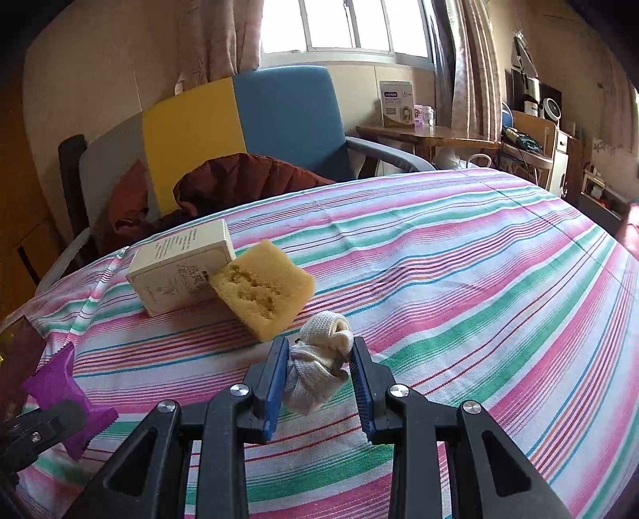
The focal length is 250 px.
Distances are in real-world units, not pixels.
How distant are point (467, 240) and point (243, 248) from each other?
0.250 m

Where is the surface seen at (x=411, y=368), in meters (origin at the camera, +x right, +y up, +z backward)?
(0.056, -0.053, -0.132)

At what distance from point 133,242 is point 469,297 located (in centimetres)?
71.4

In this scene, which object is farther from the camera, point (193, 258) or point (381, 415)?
point (193, 258)

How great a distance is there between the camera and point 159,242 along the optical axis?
0.197m

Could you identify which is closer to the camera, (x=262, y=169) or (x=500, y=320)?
(x=500, y=320)

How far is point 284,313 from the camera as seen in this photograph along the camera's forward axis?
0.513ft

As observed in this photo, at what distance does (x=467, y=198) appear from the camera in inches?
12.32

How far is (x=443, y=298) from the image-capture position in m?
0.173

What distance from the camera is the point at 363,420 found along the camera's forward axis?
76mm

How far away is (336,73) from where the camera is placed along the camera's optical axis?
906 millimetres

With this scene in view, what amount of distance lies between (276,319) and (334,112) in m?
0.911

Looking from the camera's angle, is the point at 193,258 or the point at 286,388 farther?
the point at 193,258

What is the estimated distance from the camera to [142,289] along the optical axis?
17.3cm

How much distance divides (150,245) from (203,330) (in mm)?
102

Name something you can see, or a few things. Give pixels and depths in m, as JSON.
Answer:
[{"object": "wooden desk", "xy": [423, 133], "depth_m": 0.757}]

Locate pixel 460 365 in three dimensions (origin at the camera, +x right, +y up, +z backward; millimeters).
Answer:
(89, -53, -127)

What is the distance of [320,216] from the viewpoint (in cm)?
30.3
